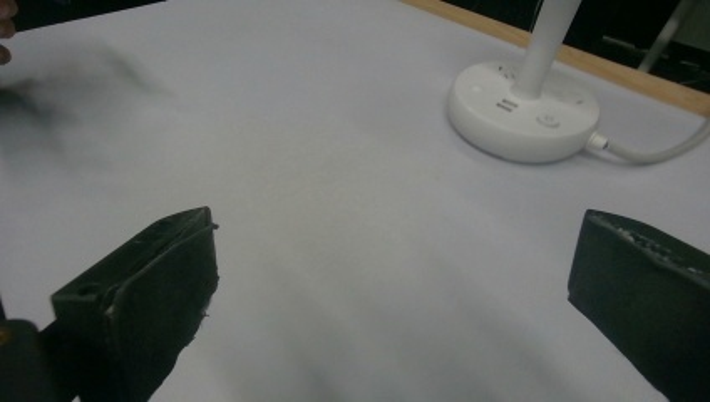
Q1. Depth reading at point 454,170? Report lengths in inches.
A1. 10.9 inches

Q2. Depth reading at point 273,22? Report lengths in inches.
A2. 17.9 inches

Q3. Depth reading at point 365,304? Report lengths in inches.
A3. 8.0 inches

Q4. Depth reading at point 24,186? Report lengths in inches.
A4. 10.1 inches

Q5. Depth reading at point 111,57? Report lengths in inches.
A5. 15.2 inches

